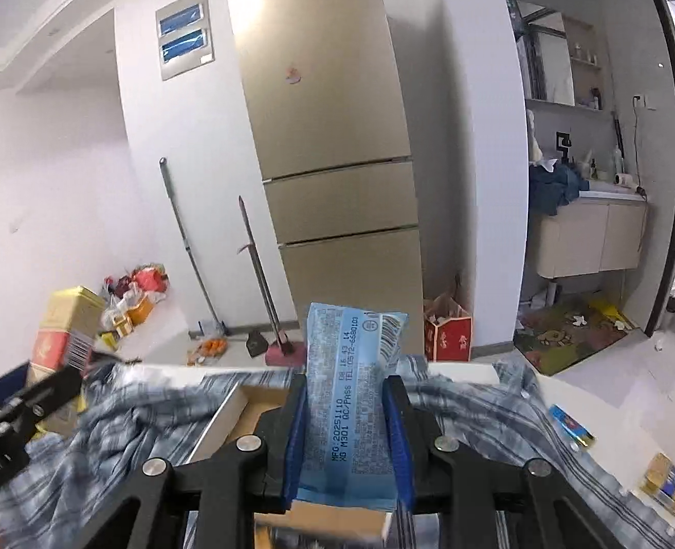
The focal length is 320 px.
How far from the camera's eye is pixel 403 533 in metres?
0.228

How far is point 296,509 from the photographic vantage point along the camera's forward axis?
265 millimetres

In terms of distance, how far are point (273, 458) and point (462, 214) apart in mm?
1396

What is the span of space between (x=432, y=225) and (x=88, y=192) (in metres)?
2.999

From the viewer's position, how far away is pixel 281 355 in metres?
1.561

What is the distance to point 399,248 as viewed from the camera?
1.141 meters

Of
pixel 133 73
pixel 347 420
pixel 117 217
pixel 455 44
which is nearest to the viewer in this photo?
pixel 347 420

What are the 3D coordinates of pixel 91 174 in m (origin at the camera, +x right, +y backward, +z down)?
(-2.380, -2.278, -1.035)

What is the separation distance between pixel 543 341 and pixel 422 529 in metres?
1.548

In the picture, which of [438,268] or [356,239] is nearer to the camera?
[356,239]

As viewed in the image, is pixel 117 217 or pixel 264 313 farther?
pixel 117 217

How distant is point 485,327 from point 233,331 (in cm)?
150.4

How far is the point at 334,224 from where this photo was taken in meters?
1.115

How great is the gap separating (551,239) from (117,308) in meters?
3.103

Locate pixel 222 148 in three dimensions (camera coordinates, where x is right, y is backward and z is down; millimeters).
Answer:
(-592, -1472, -661)

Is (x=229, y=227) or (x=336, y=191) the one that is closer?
(x=336, y=191)

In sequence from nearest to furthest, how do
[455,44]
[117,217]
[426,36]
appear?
[455,44]
[426,36]
[117,217]

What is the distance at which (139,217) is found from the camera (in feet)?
9.527

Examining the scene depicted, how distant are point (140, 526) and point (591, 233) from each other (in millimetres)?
1620

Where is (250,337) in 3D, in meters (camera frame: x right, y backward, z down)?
(-0.535, -1.866, 0.379)

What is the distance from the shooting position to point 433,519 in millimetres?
236

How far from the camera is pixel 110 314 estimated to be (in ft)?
7.374

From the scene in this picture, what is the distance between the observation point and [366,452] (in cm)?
9.2
